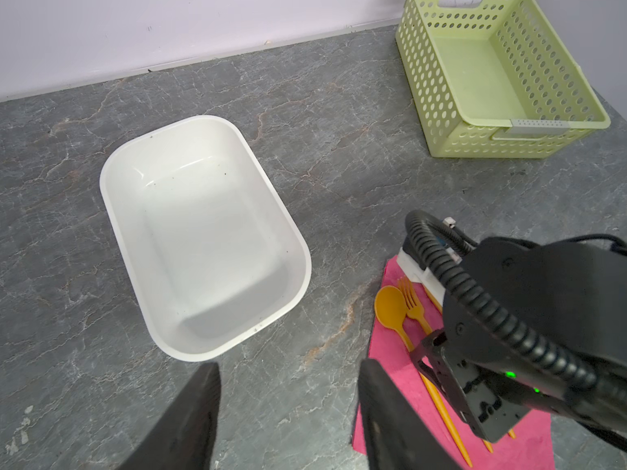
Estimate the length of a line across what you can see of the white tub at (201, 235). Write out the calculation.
Real span ≈ 16.3 cm
Edge pixels: (127, 271), (278, 195)
Span in pixels = √((278 - 127)² + (271 - 195)²) = 169 px
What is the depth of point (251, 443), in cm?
27.0
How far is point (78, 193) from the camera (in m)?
0.360
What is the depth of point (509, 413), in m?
0.198
